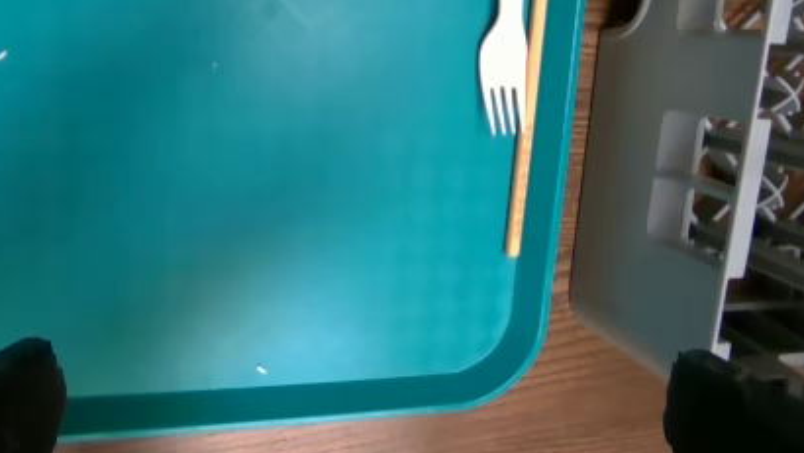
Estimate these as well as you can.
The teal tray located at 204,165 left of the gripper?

Yes

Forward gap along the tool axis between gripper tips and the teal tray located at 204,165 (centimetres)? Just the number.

19.6

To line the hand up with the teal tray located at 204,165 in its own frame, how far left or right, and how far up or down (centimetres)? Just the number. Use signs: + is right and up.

[-7.6, -6.7]

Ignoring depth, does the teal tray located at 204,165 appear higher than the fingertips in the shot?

Yes

